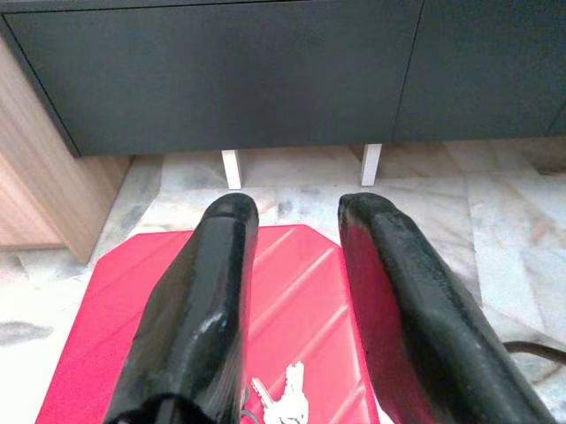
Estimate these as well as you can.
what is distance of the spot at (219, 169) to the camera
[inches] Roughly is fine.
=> 47 in.
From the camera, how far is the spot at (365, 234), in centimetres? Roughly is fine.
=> 7 cm.
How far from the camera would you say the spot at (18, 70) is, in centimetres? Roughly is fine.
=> 73 cm.
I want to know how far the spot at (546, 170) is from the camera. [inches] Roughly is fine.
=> 43 in.
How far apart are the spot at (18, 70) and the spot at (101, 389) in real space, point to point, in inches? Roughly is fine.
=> 29 in.
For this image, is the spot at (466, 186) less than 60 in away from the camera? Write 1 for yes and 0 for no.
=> 1
